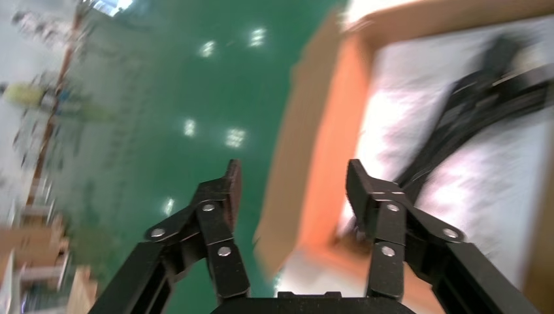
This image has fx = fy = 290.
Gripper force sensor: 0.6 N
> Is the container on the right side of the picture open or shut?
It is open at the top.
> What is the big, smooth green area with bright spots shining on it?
It looks like a glossy green floor reflecting the lights above.
> For this image, determine the depth of the box wall at (333,131).
around 27.6 cm
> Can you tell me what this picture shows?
A blurry view past two black gripper fingers shows an open cardboard box with dark, long items inside, above a shiny green surface.
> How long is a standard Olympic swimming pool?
A standard Olympic swimming pool is 50 metres long.
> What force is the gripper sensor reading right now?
The gripper force sensor reads 0.6 N.
